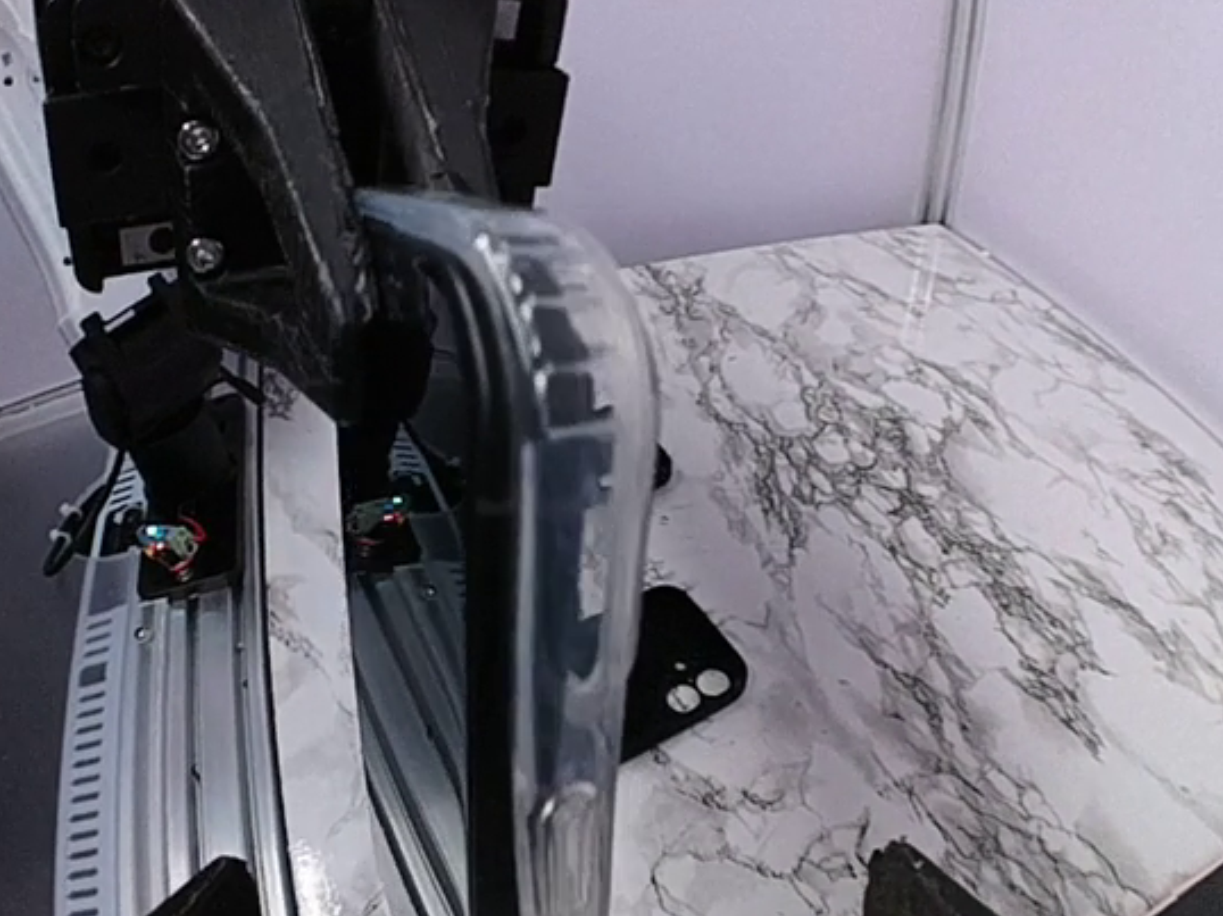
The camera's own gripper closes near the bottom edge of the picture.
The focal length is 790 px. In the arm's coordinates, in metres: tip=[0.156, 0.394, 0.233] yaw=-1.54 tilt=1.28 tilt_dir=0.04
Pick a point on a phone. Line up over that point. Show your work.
Phone: at (496, 553)
Going straight down, the gripper lands at: (565, 909)
Offset right in the picture ~ -0.003 m
Offset up in the picture ~ 0.010 m
Picture right, in the arm's axes = (cos(yaw), sin(yaw)) = (cos(-1.54), sin(-1.54)) = (0.031, -1.000)
Picture up, in the arm's axes = (-sin(yaw), cos(yaw)) = (1.000, 0.031)
Move = offset right * picture right + offset up * picture up = -0.003 * (0.031, -1.000) + 0.010 * (1.000, 0.031) = (0.010, 0.003) m
New position = tip + move = (0.156, 0.394) + (0.010, 0.003) = (0.166, 0.397) m
Distance to move = sqrt(0.010**2 + 0.003**2) = 0.010 m
Lined up before the move (within 0.02 m)? 0.010 < 0.02, so yes
